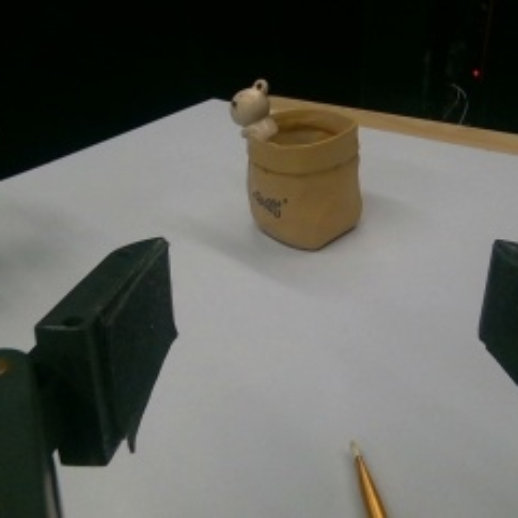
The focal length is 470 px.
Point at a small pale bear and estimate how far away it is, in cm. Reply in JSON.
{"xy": [251, 117], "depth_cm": 30.2}
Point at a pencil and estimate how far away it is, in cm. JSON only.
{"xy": [370, 491], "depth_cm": 17.5}
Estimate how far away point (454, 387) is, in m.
0.22
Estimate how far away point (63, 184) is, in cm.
46.7
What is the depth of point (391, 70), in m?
1.51
